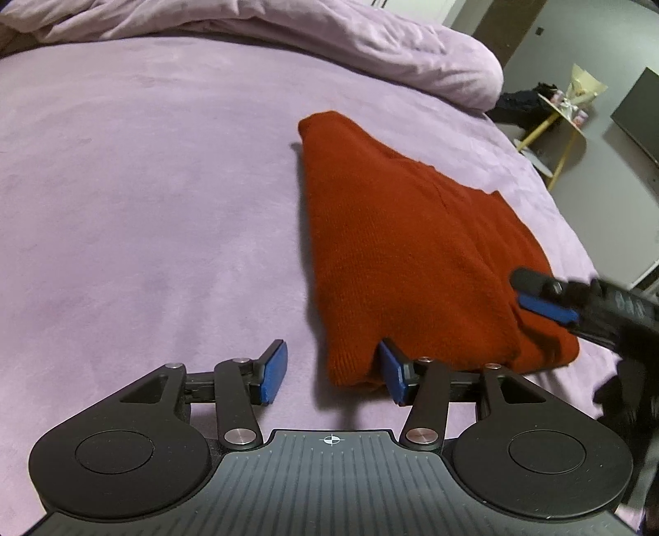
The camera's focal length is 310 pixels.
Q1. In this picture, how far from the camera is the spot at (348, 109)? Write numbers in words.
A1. forty-two centimetres

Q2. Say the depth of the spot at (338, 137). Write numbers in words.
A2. twenty-three centimetres

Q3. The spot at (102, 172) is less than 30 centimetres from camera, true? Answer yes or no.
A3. yes

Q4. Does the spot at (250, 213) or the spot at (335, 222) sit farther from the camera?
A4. the spot at (250, 213)

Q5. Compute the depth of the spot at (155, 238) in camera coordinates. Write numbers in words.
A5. nineteen centimetres

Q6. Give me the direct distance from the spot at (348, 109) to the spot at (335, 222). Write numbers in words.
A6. thirty-two centimetres

